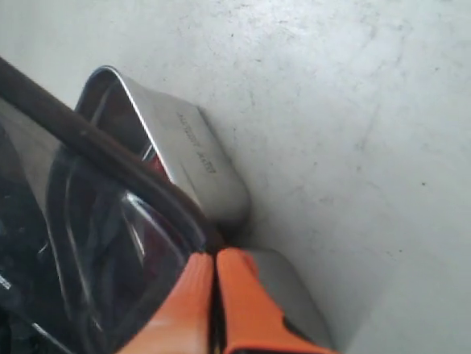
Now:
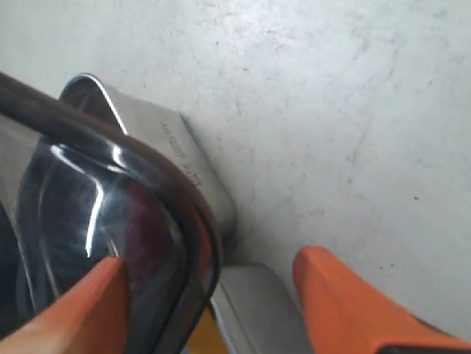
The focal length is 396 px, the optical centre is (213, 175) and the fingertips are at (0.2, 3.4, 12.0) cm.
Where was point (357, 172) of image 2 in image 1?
[365, 159]
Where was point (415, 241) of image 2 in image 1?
[424, 227]
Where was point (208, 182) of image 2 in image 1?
[223, 171]
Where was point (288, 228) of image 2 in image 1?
[300, 216]
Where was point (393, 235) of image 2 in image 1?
[401, 221]
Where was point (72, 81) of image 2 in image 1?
[95, 73]
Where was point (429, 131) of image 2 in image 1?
[436, 118]
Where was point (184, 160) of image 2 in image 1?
[200, 149]
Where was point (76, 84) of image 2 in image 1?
[99, 76]
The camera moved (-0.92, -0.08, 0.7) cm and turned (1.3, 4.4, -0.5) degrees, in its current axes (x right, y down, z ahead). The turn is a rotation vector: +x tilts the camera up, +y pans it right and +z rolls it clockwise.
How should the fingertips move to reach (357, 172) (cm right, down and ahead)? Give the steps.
Match in image 1: (365, 159)
Lens distortion: small
Corrected for the turn = (365, 159) rotated by (-1.3, -4.4, 0.5) degrees = (331, 169)
Disparity in x = 331 − 357 = -26 px
Pixels from centre = 331 − 213 = 118 px
Depth = (focal length × move right − pixels from centre × move ahead) / disparity = (396 × (-0.92) − 118 × 0.7) / (-26) = (-364.32 − 82.6) / (-26) = -446.92 / (-26) = 17.2 cm
Right of the camera = (x − centre x) × depth / focal length = (357 − 213) × 17.2 / 396 = 6.3 cm
Down from the camera = (y − centre y) × depth / focal length = (172 − 175) × 17.2 / 396 = -0.1 cm
From the fingertips = (right, down, depth) − fingertips = (6.3, -0.1, 17.2) − (0.2, 3.4, 12.0) = (6.1, -3.5, 5.2) cm
If I closed now, would that point be between the fingertips? no
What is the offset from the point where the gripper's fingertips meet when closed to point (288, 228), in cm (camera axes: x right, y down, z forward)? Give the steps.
Match in image 1: (300, 216)
Lens distortion: small
Corrected for the turn = (300, 216) rotated by (-1.3, -4.4, 0.5) degrees = (268, 225)
Disparity in x = 268 − 288 = -20 px
Pixels from centre = 268 − 213 = 55 px
Depth = (focal length × move right − pixels from centre × move ahead) / disparity = (396 × (-0.92) − 55 × 0.7) / (-20) = (-364.32 − 38.5) / (-20) = -402.82 / (-20) = 20.1 cm
Right of the camera = (x − centre x) × depth / focal length = (288 − 213) × 20.1 / 396 = 3.8 cm
Down from the camera = (y − centre y) × depth / focal length = (228 − 175) × 20.1 / 396 = 2.7 cm
From the fingertips = (right, down, depth) − fingertips = (3.8, 2.7, 20.1) − (0.2, 3.4, 12.0) = (3.6, -0.7, 8.1) cm
If I closed now, would that point be between the fingertips? no
